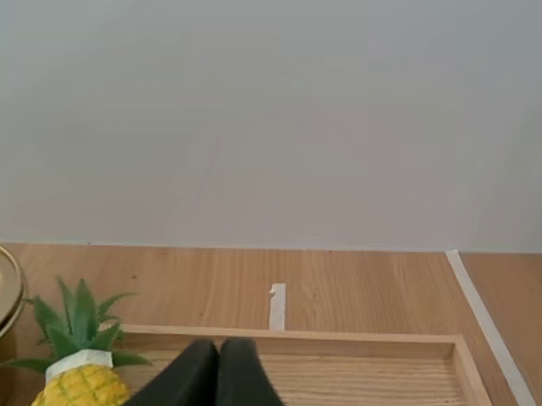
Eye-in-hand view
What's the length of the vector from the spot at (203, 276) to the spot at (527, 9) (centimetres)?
Straight line: 34.4 centimetres.

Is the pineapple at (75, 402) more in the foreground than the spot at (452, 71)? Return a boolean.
True

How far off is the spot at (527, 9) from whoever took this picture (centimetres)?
About 41.5 centimetres from the camera.

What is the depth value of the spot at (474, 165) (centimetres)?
Around 47.5 centimetres.

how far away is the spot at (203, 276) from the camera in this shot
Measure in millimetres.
The spot at (203, 276) sits about 477 millimetres away.

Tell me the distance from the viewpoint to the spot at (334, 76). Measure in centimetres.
The spot at (334, 76) sits about 44.5 centimetres away.

